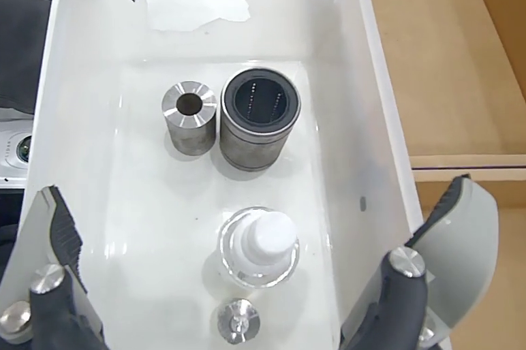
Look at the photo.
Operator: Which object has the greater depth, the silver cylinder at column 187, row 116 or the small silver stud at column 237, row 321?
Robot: the silver cylinder
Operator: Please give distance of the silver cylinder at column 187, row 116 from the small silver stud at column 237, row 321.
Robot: 13.4 centimetres
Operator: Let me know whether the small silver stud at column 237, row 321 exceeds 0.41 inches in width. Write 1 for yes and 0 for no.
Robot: 1
